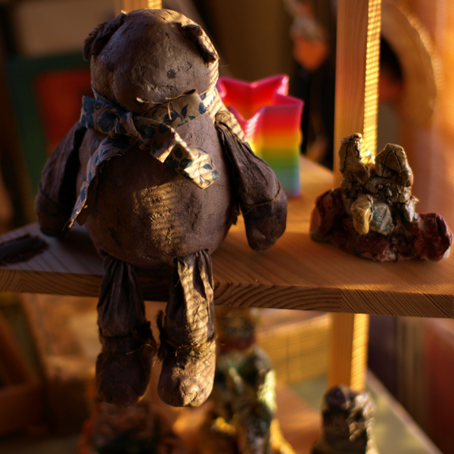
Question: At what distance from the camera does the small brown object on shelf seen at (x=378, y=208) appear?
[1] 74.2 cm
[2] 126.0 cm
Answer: [1]

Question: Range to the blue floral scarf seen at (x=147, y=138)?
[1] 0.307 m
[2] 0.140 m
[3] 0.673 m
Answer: [3]

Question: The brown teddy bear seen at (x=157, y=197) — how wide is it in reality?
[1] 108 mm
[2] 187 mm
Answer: [2]

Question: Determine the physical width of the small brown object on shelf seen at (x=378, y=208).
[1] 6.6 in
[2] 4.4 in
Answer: [2]

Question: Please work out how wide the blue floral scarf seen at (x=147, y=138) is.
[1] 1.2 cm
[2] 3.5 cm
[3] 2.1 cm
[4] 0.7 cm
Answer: [2]

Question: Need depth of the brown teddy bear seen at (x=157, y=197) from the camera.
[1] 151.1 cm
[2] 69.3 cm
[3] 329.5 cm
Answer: [2]

